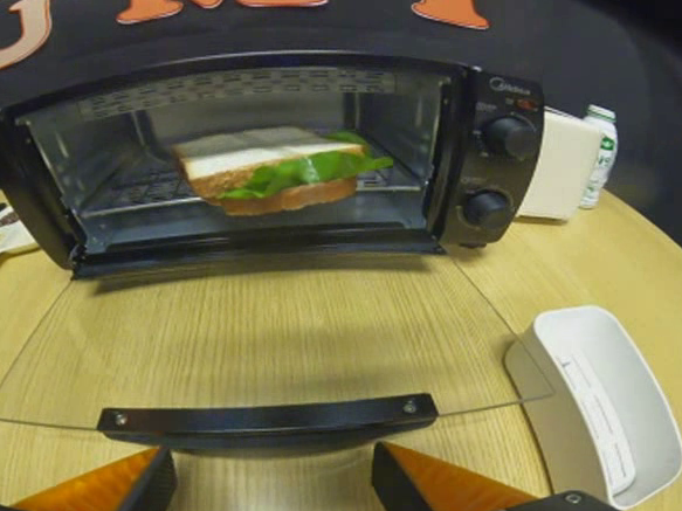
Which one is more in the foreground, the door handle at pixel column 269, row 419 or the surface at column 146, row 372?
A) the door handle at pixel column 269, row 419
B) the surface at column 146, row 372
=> A
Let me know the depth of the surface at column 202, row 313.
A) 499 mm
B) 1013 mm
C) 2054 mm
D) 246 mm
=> D
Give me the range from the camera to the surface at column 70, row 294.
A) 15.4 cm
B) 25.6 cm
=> B
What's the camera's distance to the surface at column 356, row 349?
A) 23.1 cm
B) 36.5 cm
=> A
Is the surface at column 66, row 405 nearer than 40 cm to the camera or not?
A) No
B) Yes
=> B
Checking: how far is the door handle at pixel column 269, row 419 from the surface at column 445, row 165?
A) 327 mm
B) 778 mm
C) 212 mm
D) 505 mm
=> C
